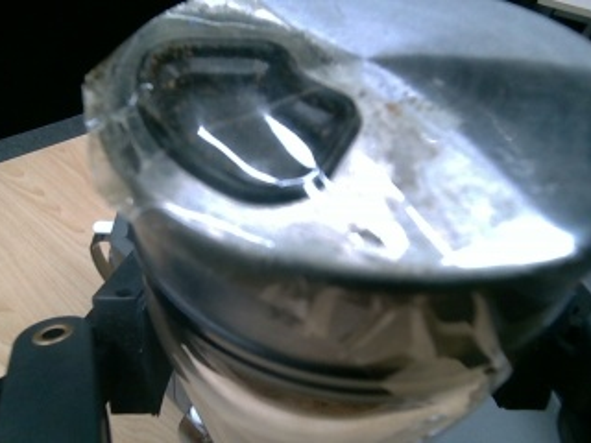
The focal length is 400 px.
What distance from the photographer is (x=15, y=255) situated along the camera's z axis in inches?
12.89

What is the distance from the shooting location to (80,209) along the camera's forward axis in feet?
1.255

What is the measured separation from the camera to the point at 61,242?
0.349 meters

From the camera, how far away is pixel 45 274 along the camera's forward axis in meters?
0.322

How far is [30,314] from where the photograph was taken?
293mm

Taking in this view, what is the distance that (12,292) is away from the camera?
302mm

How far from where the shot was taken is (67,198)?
1.276 ft

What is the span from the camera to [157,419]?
0.259 meters

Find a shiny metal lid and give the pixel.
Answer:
(403, 139)
